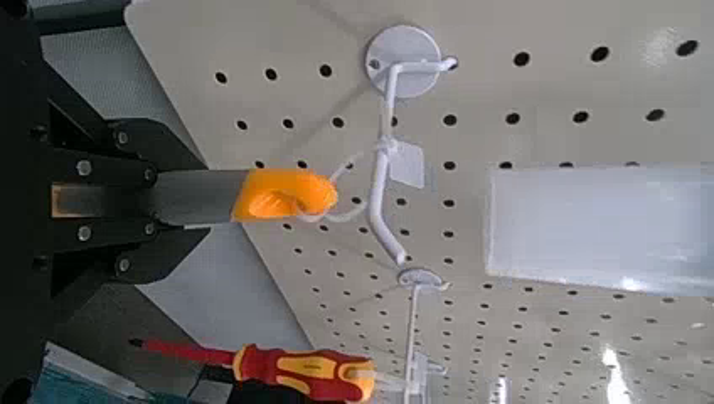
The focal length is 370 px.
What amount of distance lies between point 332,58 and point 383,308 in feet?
0.76

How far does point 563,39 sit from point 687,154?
0.280ft

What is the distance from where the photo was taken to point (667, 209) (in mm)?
83

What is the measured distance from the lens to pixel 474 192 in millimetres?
210

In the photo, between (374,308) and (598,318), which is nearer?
(598,318)

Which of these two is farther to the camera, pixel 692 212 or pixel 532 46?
pixel 532 46

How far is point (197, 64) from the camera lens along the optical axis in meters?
0.19

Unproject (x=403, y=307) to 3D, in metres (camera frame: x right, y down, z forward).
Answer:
(0.039, 0.089, 0.321)

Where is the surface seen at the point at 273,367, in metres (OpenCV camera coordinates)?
(-0.059, 0.111, 0.250)

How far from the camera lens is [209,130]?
0.22 m

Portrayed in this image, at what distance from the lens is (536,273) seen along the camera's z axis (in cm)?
9.7

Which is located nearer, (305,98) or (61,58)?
(305,98)

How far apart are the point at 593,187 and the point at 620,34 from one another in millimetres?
89

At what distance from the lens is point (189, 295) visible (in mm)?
475

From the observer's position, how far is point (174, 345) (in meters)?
0.28

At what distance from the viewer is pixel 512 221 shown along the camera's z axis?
9.2 cm

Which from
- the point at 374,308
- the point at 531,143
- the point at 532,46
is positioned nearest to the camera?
the point at 532,46

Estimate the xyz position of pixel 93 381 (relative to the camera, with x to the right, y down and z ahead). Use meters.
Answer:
(-0.208, 0.137, 0.283)

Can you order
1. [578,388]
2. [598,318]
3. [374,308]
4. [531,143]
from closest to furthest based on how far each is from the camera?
[531,143] → [598,318] → [374,308] → [578,388]

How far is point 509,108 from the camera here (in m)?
0.17

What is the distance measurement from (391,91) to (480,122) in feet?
0.18

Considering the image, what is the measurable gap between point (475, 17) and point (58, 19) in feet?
0.67

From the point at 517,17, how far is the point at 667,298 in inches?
8.83
